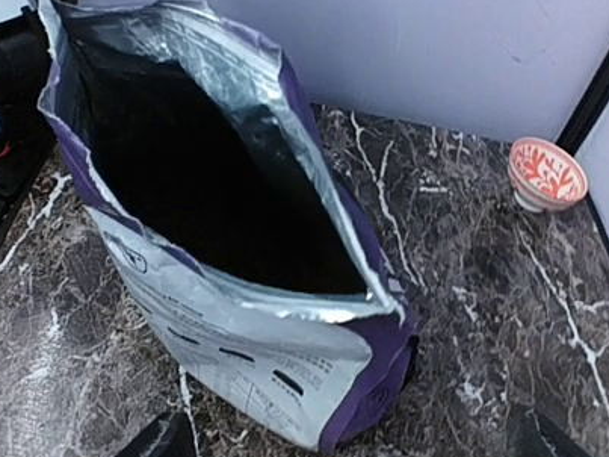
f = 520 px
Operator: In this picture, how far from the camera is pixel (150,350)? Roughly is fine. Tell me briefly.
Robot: It's roughly 17 inches from the lens.
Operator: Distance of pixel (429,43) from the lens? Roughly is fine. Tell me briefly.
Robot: 26 inches, roughly.
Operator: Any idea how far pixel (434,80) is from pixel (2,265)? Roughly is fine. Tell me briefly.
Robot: Somewhere around 24 inches.
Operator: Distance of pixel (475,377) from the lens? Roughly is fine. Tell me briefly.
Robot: Roughly 18 inches.
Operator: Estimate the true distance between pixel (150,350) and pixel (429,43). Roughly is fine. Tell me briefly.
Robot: Straight line: 21 inches.
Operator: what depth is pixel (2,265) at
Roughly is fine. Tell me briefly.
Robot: I'd say 17 inches.
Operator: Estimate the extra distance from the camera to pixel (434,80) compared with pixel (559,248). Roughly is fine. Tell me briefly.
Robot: Just about 5 inches.
